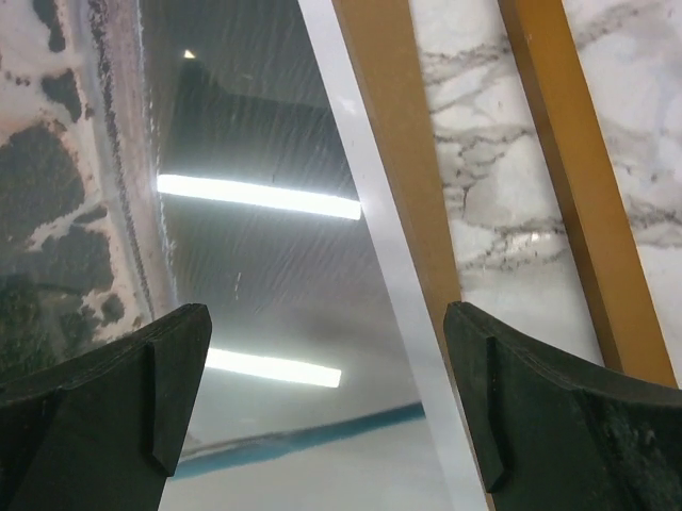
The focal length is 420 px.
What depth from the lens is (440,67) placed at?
213 millimetres

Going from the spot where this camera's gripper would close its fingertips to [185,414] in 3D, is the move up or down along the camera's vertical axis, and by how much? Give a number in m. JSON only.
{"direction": "down", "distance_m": 0.028}

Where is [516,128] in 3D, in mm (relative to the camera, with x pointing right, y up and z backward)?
(87, 65, -209)

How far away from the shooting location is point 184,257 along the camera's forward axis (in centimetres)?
23.6

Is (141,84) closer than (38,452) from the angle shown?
No

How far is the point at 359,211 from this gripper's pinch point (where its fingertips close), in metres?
0.084

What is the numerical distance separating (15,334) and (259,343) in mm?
158

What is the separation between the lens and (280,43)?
22.5 centimetres

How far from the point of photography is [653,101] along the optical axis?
0.199 metres

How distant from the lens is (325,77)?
221 mm

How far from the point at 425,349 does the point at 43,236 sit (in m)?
0.235

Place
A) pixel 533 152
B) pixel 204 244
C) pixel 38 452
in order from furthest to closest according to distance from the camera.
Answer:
pixel 204 244 → pixel 533 152 → pixel 38 452

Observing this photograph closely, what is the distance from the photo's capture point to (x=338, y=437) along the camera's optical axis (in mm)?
224

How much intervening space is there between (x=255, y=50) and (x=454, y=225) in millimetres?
143

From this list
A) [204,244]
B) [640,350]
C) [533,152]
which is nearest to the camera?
[640,350]

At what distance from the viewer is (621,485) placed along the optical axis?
0.061 meters

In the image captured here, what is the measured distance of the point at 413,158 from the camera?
0.701 ft

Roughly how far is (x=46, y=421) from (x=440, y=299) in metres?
0.176

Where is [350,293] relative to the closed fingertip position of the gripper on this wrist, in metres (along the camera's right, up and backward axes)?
(0.009, 0.001, -0.072)

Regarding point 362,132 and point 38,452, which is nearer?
point 38,452

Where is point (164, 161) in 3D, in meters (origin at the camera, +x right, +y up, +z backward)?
(-0.102, 0.055, -0.237)

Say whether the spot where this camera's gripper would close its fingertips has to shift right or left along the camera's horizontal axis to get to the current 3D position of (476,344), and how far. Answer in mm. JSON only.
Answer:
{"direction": "right", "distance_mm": 44}

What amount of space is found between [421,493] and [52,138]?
0.293m

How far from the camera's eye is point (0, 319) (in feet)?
0.837

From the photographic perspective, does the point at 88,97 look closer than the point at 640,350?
No

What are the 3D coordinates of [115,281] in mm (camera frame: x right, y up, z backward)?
(-133, -14, -243)
